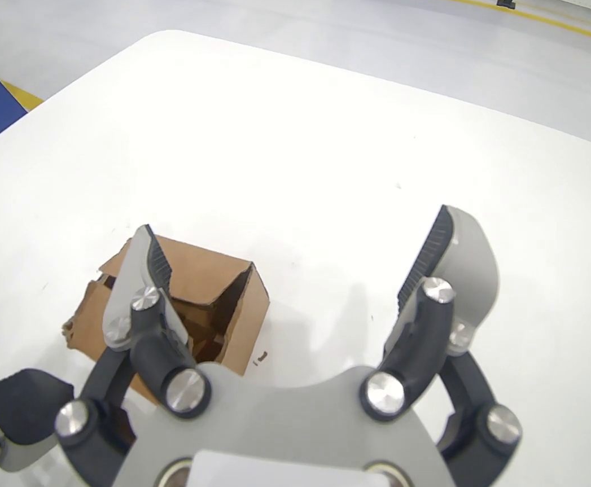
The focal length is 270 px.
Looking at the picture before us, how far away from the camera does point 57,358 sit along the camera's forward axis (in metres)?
0.21

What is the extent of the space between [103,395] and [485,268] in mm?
110

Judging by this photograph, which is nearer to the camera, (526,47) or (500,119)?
(500,119)

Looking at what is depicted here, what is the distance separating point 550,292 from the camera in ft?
0.78

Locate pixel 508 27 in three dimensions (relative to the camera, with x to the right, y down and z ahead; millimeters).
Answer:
(1518, -1508, 1718)

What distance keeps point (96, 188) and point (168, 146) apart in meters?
0.10

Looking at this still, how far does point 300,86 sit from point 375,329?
331 mm

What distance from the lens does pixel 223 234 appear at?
26.0cm

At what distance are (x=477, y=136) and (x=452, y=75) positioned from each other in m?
1.59

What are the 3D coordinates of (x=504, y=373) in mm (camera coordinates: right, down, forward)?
(151, 94, 210)

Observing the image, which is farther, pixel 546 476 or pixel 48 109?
pixel 48 109

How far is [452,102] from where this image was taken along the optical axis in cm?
34.8

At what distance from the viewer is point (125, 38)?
179.7 centimetres

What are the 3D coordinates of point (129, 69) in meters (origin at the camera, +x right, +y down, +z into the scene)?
(-0.277, -0.291, 0.398)

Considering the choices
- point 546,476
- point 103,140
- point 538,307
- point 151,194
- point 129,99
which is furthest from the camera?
point 129,99

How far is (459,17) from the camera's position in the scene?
70.72 inches

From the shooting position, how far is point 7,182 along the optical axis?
289mm

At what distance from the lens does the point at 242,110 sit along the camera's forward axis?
344 millimetres

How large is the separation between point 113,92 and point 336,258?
41.7 cm

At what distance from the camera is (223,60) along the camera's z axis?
40.2 centimetres

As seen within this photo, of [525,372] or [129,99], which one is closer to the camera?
[525,372]

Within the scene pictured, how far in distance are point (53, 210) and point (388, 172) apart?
1.214ft

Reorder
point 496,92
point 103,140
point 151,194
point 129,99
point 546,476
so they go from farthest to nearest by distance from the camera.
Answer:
point 496,92 → point 129,99 → point 103,140 → point 151,194 → point 546,476
